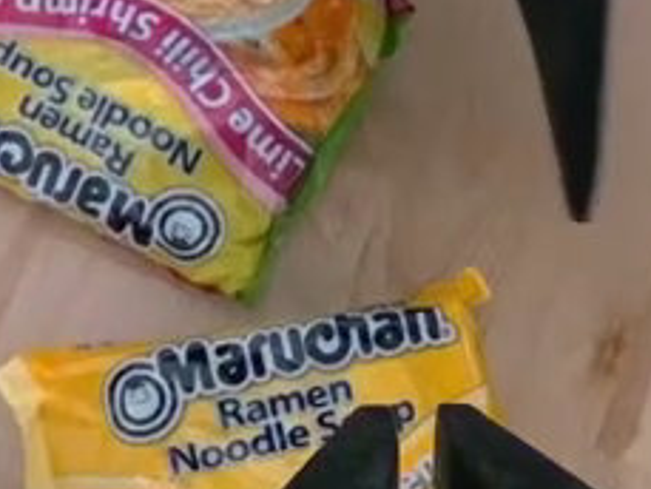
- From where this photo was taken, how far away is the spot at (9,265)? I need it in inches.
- around 10.8in
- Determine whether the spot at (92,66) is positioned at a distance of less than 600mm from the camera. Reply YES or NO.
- YES
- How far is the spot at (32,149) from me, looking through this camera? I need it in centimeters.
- around 25.4cm
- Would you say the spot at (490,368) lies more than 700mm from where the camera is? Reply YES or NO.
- NO
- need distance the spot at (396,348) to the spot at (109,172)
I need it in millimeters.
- around 92mm
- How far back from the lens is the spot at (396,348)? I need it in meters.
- around 0.253m
